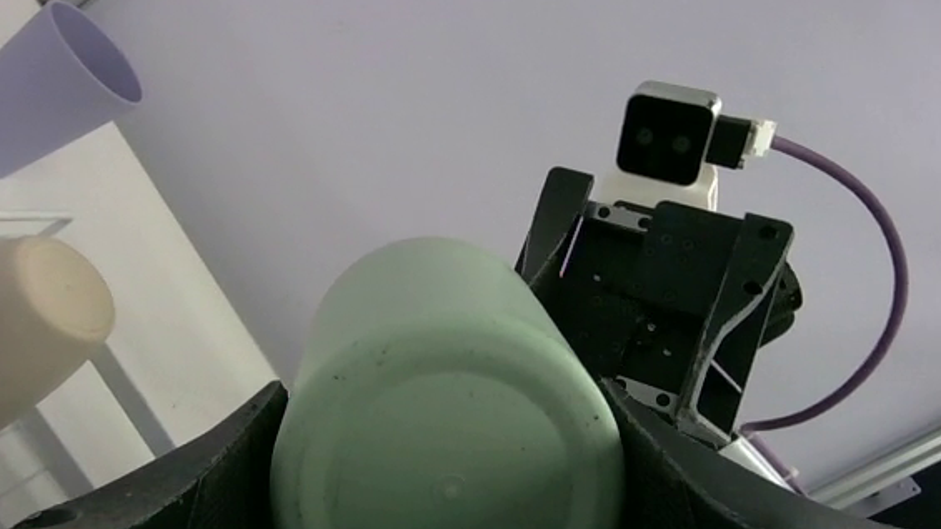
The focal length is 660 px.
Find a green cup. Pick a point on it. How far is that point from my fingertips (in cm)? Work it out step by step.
Where the fingertips would meet: pixel (441, 395), depth ≈ 14.9 cm
Green cup: pixel (448, 473), depth ≈ 10.8 cm
Ahead = object depth - fingertip depth = 10.8 - 14.9 = -4.1 cm
Right of the fingertips ≈ 0.2 cm
Down from the fingertips ≈ 0.8 cm
Total distance = sqrt(ahead^2 + right^2 + down^2) = sqrt((-4.1)^2 + 0.2^2 + 0.8^2) = 4.2 cm
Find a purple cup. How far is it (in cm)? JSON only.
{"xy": [60, 79], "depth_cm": 45.0}
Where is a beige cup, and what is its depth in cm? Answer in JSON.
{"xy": [37, 298], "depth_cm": 25.5}
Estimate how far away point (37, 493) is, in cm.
38.8
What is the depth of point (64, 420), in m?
0.437
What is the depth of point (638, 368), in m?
0.297
